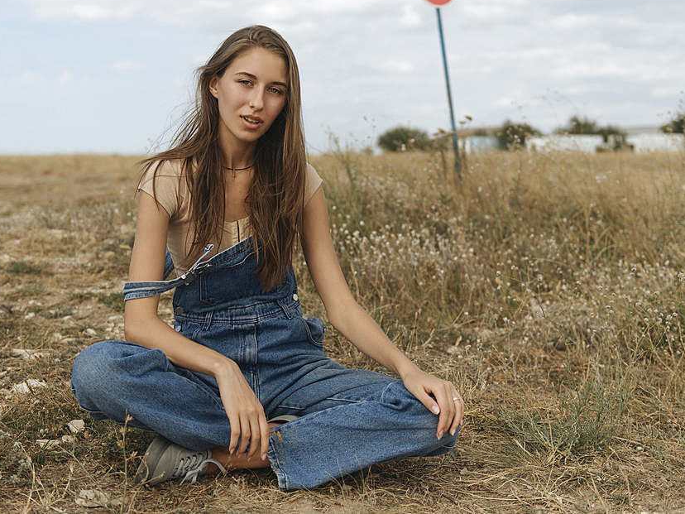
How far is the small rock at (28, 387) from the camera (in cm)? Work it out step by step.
Edge pixels: (14, 392), (43, 381)
True size ≈ 14.4 cm
Size in pixels = √((43 − 14)² + (392 − 381)²) = 31 px
Focal length ≈ 610 px
Depth = focal length × true size / size in pixels = 610 × 14.4 / 31 = 283.4 cm
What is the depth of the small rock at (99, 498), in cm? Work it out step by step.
Edge pixels: (74, 499), (123, 499)
True size ≈ 16.2 cm
Size in pixels = 123 − 74 = 49 px
Depth = focal length × true size / size in pixels = 610 × 16.2 / 49 = 201.7 cm
